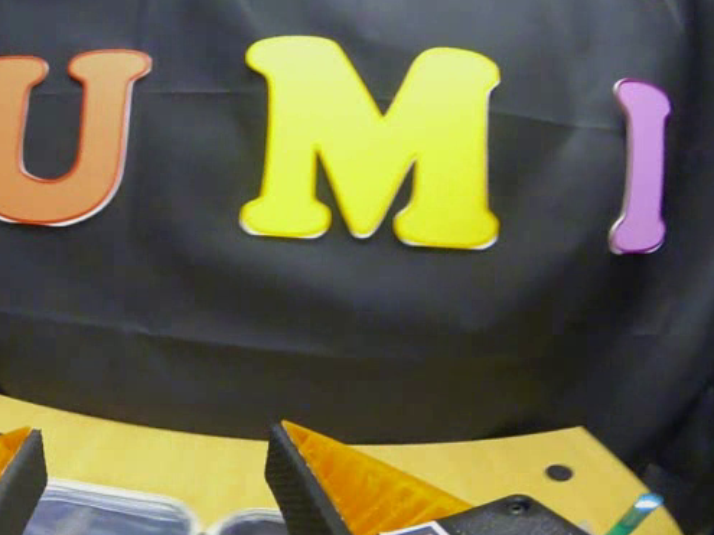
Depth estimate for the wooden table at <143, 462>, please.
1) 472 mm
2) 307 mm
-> 1
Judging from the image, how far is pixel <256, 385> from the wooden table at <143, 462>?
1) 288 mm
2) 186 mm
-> 2
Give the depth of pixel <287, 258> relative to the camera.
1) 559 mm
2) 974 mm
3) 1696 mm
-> 1
